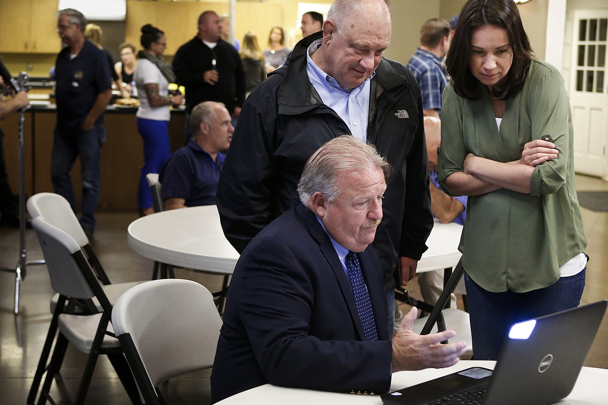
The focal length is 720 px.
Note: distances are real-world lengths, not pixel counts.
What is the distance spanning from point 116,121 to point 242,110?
5.98 metres

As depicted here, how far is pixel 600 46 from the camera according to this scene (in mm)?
10950

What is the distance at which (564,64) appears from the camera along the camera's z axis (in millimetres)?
11757

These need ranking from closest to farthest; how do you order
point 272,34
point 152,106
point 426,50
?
point 426,50 → point 152,106 → point 272,34

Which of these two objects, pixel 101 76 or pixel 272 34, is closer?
pixel 101 76

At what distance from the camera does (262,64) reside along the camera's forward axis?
8.13m

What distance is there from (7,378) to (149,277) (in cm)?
184

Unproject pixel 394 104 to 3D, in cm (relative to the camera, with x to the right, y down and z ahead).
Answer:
(28, -30, 219)

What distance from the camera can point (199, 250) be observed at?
2.85 metres

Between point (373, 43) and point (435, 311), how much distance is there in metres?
1.37

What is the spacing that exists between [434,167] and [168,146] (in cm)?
409

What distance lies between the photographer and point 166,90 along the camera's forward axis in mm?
7069

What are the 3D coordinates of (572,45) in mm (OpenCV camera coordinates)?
(4358, -2555, 11648)

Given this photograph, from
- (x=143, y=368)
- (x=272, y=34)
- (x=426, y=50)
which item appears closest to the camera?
(x=143, y=368)

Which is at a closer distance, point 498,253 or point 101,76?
point 498,253

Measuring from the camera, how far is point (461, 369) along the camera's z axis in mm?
1606

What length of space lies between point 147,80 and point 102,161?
1.39 meters

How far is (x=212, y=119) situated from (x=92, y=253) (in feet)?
3.71

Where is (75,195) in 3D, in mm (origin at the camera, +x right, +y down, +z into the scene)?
(-2466, -75, 7807)

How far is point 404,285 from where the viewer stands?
101 inches

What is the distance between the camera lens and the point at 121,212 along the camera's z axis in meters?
7.73

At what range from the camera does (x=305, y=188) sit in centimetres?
175

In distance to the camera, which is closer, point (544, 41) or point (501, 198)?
point (501, 198)
